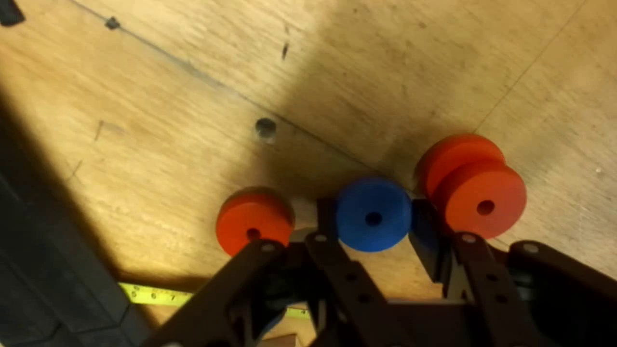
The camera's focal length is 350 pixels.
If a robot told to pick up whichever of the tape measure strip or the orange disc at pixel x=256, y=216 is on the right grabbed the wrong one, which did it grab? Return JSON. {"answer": "the tape measure strip"}
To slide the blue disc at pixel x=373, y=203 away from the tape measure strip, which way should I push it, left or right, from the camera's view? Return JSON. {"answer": "right"}
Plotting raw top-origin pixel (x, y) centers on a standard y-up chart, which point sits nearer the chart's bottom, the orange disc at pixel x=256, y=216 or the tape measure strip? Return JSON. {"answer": "the orange disc"}
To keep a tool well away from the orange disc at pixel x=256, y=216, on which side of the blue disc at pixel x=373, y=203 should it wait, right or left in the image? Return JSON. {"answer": "right"}
